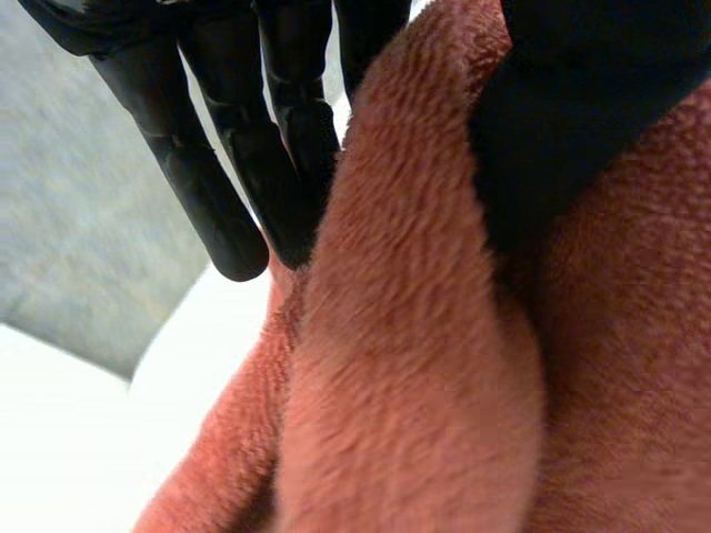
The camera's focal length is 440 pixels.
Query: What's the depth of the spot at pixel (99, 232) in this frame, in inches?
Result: 18.5 inches
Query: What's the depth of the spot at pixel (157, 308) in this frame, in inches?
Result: 20.3 inches
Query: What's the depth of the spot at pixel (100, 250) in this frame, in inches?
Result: 18.7 inches
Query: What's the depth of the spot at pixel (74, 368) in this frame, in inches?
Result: 17.8 inches
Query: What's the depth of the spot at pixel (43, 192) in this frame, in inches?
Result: 17.3 inches
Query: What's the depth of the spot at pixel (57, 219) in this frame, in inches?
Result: 17.8 inches
